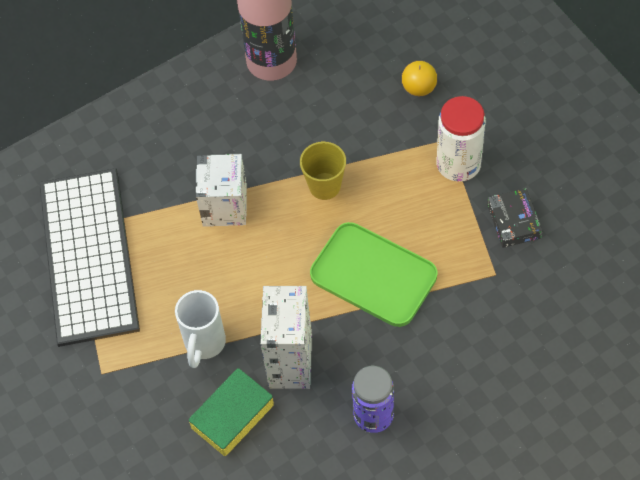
i need the depth for the keyboard near <88, 258>
=> 2.33 m
What is the depth value of the box near <514, 218>?
=> 2.32 m
How far is point <318, 256> from where the picture was taken?
=> 2.32 m
For point <486, 96> and point <147, 13>, whose distance to the camera is larger?
=> point <147, 13>
